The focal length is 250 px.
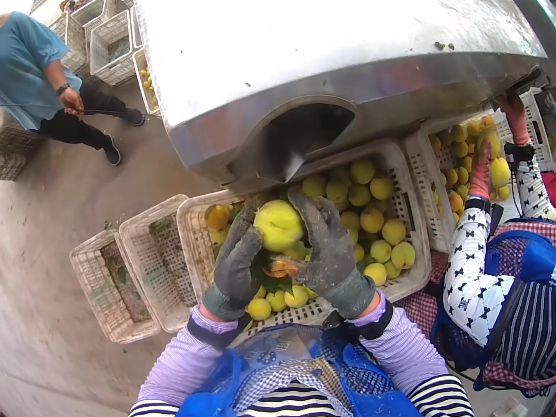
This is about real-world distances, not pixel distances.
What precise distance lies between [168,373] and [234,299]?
16.0 cm

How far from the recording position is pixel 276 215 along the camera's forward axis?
0.971ft

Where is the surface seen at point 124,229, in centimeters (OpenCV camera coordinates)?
(-66.2, 9.1, 93.9)

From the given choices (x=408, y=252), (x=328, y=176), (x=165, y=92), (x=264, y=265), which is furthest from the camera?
(x=328, y=176)

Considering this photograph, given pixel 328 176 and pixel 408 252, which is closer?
pixel 408 252

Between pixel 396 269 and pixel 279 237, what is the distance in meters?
0.441

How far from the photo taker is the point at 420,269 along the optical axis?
52.8cm

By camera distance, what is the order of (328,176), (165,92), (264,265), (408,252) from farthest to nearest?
(328,176) > (408,252) > (264,265) > (165,92)

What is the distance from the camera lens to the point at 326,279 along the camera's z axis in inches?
11.47

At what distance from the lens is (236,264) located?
0.953ft

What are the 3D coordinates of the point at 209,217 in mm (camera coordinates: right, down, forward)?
(-163, 20, 582)

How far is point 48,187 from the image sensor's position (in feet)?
4.846

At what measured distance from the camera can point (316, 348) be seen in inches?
14.13

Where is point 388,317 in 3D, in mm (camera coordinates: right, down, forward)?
(159, 148, 304)

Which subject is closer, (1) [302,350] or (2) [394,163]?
(1) [302,350]

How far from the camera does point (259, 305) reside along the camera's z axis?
0.581 metres

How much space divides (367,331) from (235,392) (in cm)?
18.8

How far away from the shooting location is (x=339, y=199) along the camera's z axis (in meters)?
0.601

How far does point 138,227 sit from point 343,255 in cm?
108.9

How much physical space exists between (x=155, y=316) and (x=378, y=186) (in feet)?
3.318

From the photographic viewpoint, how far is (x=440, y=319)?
42.8 cm

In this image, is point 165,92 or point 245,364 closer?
point 165,92

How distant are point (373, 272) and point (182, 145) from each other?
1.750 feet
